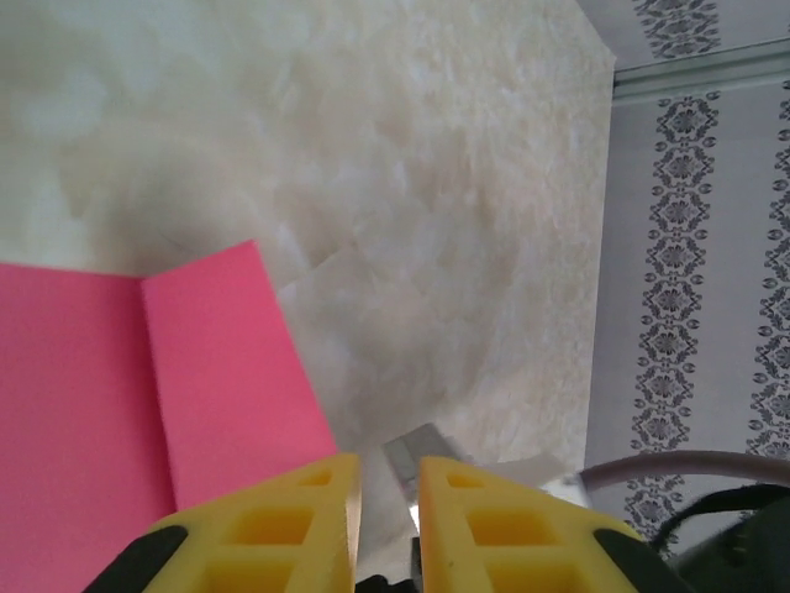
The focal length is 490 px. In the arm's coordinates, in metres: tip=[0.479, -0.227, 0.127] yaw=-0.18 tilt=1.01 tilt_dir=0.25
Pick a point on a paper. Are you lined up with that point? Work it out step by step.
Paper: at (124, 395)
Going straight down, the gripper lands at: (121, 390)
Error right in the image ≈ 0.001 m
Error up in the image ≈ -0.002 m
Image right, in the arm's axes = (cos(yaw), sin(yaw)) = (cos(-0.18), sin(-0.18)) = (0.984, -0.179)
Image up, in the arm's axes = (-sin(yaw), cos(yaw)) = (0.179, 0.984)
Move = error right · image right + error up · image up = 0.001 · (0.984, -0.179) + (-0.002) · (0.179, 0.984) = (0.001, -0.002) m
New position = tip + move = (0.479, -0.227) + (0.001, -0.002) = (0.480, -0.229) m
Distance to move = √(0.001² + (-0.002)²) = 0.002 m
Lined up (within 0.02 m)? 0.002 < 0.02, so yes
